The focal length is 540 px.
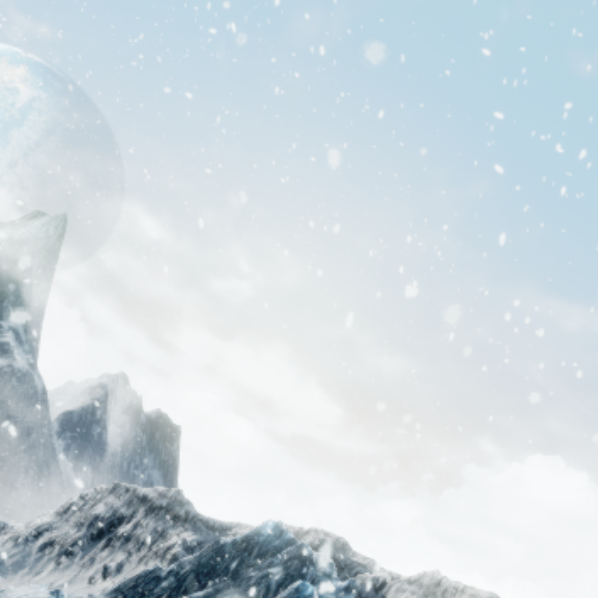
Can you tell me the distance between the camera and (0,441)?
122 ft

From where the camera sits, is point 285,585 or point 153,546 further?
point 153,546

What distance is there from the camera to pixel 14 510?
34.7m

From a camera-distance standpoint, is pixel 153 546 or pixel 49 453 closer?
pixel 153 546

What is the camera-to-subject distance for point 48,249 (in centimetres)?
6767

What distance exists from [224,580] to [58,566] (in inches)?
262

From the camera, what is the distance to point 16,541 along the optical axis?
58.4 ft

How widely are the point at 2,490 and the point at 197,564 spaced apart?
27.5 m

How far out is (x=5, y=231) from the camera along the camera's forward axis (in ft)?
219

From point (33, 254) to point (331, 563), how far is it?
59676 mm

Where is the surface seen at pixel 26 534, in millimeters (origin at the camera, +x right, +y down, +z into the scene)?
(-10017, 8681, 18216)

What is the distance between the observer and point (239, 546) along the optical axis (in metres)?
16.1

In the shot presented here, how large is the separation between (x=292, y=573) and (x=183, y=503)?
277 inches

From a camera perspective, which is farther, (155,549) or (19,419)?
(19,419)

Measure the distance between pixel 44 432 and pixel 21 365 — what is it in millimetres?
5964

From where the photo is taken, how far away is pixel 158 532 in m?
19.2

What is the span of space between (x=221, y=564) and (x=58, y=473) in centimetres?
3413

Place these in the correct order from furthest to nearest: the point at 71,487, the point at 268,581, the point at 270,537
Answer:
the point at 71,487
the point at 270,537
the point at 268,581

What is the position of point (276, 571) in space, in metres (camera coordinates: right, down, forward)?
(-0.68, 8.19, 15.19)

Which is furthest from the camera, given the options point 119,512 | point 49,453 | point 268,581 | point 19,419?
point 49,453

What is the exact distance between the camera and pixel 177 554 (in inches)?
703

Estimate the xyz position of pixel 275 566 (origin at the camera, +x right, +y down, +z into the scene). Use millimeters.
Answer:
(-749, 8198, 15497)

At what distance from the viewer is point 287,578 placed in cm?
1499
